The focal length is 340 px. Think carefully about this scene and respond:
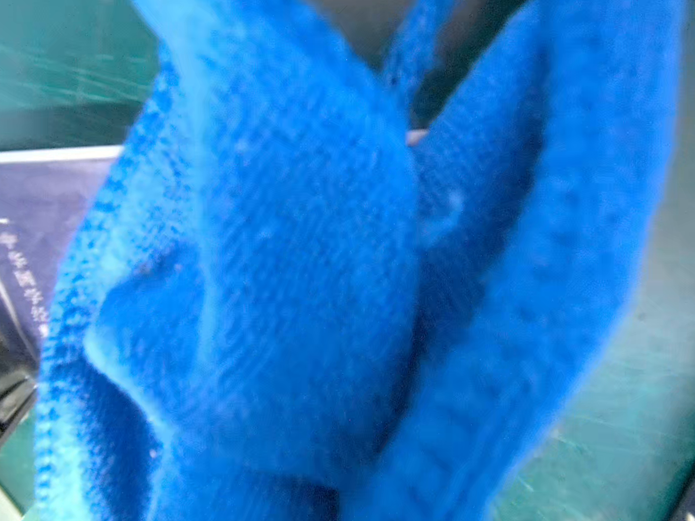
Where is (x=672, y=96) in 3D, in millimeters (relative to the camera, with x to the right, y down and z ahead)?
(57, -27, 68)

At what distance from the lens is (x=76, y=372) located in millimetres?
70

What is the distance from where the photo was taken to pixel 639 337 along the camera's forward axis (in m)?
0.090

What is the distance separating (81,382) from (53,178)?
4.4cm

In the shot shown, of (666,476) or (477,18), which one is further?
(666,476)

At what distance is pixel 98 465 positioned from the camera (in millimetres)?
72

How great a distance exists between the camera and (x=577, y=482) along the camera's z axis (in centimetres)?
11.3

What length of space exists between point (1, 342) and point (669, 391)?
0.590 ft

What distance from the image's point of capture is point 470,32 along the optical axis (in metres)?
0.067

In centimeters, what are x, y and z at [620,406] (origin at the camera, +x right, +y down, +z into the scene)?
(7.0, 3.6, 9.9)

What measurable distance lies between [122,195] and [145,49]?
0.092 ft

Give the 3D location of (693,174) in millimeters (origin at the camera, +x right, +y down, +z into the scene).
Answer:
(67, -16, 75)

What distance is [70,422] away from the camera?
0.070 m

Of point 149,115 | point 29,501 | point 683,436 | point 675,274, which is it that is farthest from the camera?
point 29,501

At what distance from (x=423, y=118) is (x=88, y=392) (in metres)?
0.093

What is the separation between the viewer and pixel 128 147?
0.063 m

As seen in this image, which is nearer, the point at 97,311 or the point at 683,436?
the point at 97,311

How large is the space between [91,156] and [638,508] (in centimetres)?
17.9

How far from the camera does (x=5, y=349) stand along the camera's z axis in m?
0.088

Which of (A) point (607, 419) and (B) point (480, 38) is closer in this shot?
(B) point (480, 38)

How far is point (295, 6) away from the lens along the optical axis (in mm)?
61

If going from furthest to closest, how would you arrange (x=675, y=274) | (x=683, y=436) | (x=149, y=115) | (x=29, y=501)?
1. (x=29, y=501)
2. (x=683, y=436)
3. (x=675, y=274)
4. (x=149, y=115)

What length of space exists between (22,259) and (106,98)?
0.145 feet
